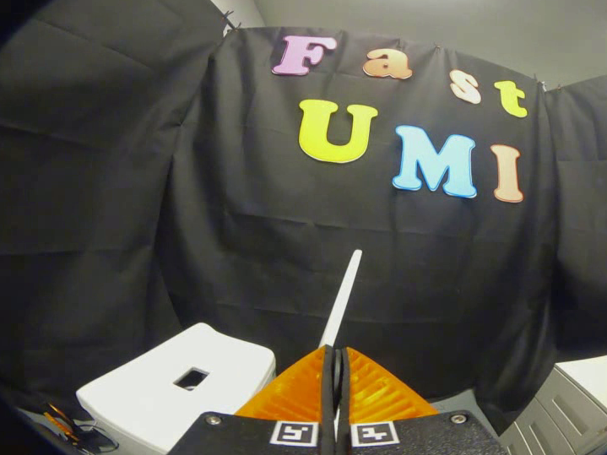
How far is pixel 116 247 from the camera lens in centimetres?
68.7

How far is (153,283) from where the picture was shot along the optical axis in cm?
86.6

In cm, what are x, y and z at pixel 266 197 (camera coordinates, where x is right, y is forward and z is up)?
(-13.6, 97.3, 12.1)

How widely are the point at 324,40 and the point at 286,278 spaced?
1277mm

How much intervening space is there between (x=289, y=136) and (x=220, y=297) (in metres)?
0.75

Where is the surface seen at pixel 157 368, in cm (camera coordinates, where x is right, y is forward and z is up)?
(-27.1, 36.2, -27.9)

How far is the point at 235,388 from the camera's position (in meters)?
0.36

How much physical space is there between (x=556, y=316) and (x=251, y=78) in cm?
181.0

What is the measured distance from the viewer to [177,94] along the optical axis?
83.0 centimetres

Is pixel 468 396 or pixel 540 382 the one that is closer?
pixel 540 382

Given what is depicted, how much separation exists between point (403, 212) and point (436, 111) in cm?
54.8

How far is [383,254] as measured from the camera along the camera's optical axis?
3.157 ft

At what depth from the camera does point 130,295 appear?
2.401ft

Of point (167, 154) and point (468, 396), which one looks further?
point (468, 396)

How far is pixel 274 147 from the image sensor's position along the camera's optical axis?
0.98 metres

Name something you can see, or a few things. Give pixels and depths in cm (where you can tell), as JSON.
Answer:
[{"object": "grey-white cabinet", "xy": [579, 416]}, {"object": "white toilet tank", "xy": [175, 399]}, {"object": "black cloth wall", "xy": [217, 239], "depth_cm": 99.3}]

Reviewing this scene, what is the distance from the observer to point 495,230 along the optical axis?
3.075ft
